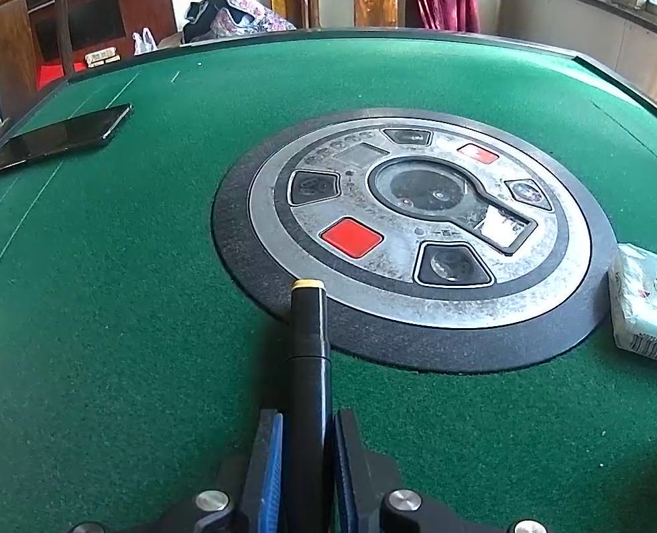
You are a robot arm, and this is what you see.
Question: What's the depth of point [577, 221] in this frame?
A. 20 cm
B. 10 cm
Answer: A.

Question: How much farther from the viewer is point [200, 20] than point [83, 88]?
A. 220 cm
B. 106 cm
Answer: B.

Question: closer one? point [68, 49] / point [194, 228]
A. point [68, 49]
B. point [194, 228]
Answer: B.

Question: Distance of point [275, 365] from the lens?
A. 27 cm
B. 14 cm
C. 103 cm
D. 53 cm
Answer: B.

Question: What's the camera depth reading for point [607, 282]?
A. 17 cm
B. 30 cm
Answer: A.

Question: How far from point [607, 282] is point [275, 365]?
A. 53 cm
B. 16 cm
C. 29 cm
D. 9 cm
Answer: B.

